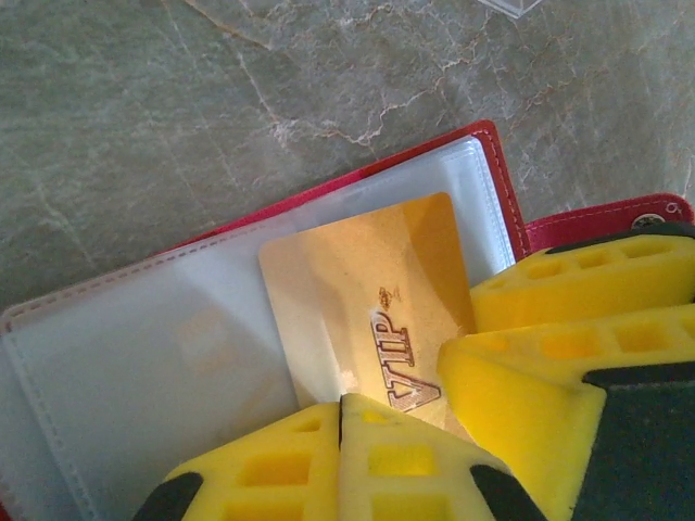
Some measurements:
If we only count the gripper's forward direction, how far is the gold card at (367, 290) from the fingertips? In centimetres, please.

1.7

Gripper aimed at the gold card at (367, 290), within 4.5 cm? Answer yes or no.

Yes.

